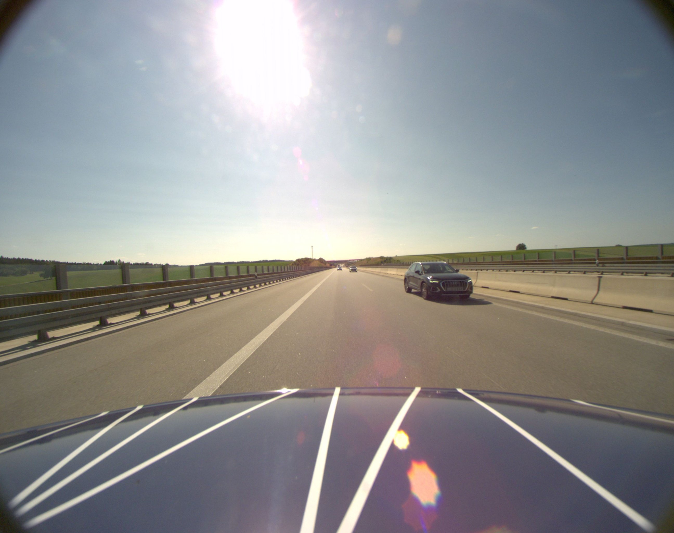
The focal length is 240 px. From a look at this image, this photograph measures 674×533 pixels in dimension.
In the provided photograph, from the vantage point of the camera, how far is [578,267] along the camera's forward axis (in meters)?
20.8

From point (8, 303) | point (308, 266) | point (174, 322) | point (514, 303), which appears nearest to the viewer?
point (8, 303)

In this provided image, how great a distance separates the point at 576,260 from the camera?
2209 cm

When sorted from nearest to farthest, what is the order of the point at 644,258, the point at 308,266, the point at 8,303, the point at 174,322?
the point at 8,303 → the point at 174,322 → the point at 644,258 → the point at 308,266

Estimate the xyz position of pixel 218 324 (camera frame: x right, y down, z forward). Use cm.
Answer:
(-365, 169, 719)

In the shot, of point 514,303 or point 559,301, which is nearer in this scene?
point 559,301

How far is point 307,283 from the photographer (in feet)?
78.5

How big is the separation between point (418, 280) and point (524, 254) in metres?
23.7

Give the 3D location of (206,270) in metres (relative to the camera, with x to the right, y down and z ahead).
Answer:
(-8.05, 0.05, 14.47)

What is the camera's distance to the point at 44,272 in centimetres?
642

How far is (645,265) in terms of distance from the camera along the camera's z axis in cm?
1718

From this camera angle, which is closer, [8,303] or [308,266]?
[8,303]

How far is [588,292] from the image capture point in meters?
7.15

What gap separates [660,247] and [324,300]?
23668 millimetres

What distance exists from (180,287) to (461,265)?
4135 centimetres

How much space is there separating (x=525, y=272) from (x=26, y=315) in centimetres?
3543

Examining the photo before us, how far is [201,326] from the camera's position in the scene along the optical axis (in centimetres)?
707

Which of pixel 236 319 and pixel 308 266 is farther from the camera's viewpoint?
pixel 308 266

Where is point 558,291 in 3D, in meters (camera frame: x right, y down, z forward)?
(7.53, 0.78, 8.07)

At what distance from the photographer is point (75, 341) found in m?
5.58

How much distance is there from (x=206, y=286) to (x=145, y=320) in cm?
404

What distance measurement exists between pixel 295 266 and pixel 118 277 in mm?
34030

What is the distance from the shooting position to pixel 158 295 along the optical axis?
861 centimetres
